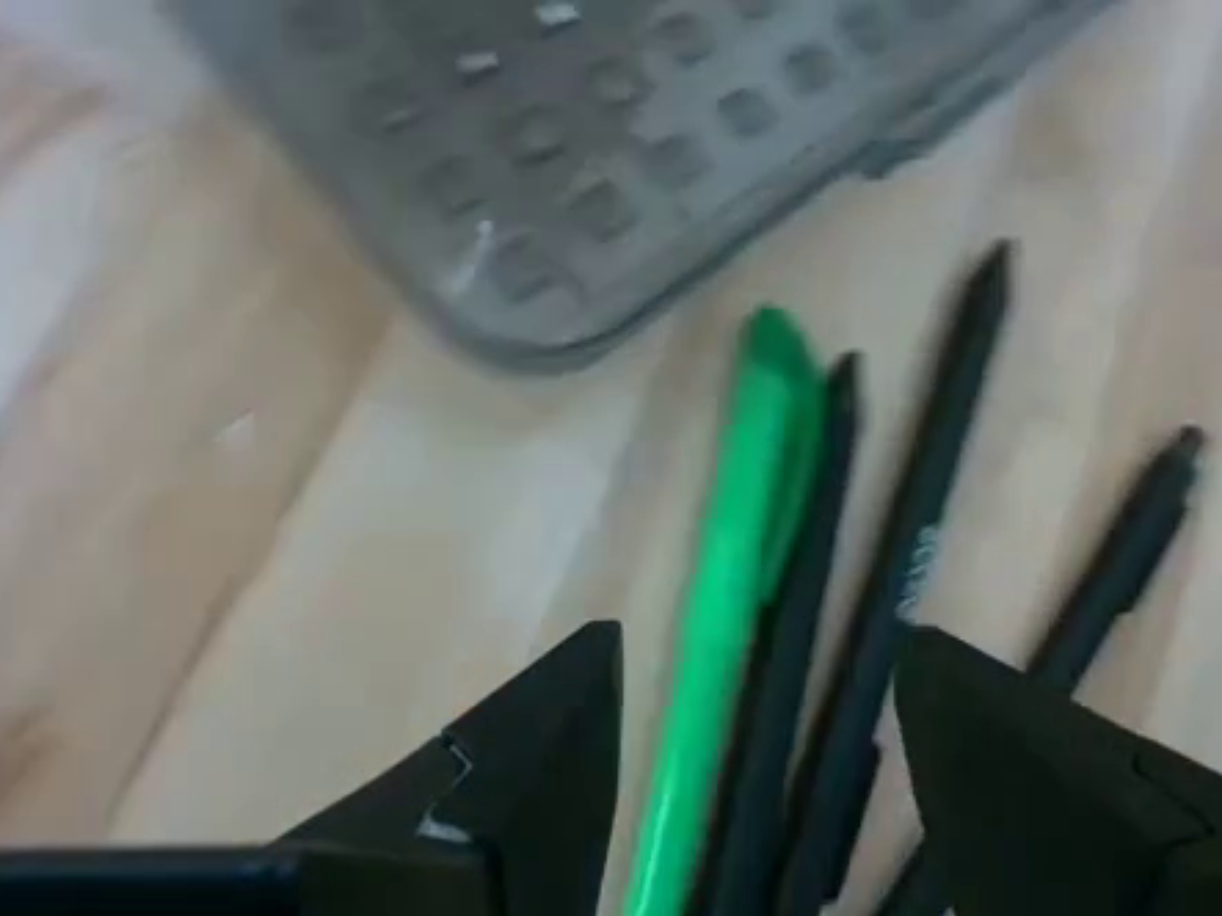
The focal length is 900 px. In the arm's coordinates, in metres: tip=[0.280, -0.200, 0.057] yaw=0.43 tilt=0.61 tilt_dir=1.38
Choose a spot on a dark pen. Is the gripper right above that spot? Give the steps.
Dark pen: pixel (798, 666)
Spot straight below the gripper: (630, 652)
Offset right in the image: about 0.031 m
Offset up in the image: about -0.003 m
Image right, in the arm's axes = (cos(yaw), sin(yaw)) = (cos(0.43), sin(0.43)) = (0.909, 0.417)
Image up, in the arm's axes = (-sin(yaw), cos(yaw)) = (-0.417, 0.909)
Move = offset right * image right + offset up * image up = 0.031 * (0.909, 0.417) + (-0.003) * (-0.417, 0.909) = (0.029, 0.010) m
Goal = tip + move = (0.280, -0.200) + (0.029, 0.010) = (0.309, -0.190) m
Distance to move = sqrt(0.029^2 + 0.010^2) = 0.031 m
Lined up (within 0.02 m)? 0.031 >= 0.02, so no
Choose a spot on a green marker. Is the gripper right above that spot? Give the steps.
Green marker: pixel (715, 608)
Spot straight below the gripper: (630, 652)
Offset right in the image: about 0.015 m
Offset up in the image: about 0.007 m
Image right, in the arm's axes = (cos(yaw), sin(yaw)) = (cos(0.43), sin(0.43)) = (0.909, 0.417)
Image up, in the arm's axes = (-sin(yaw), cos(yaw)) = (-0.417, 0.909)
Move = offset right * image right + offset up * image up = 0.015 * (0.909, 0.417) + 0.007 * (-0.417, 0.909) = (0.011, 0.013) m
Goal = tip + move = (0.280, -0.200) + (0.011, 0.013) = (0.291, -0.187) m
Distance to move = sqrt(0.011^2 + 0.013^2) = 0.017 m
Lined up (within 0.02 m)? 0.017 < 0.02, so yes
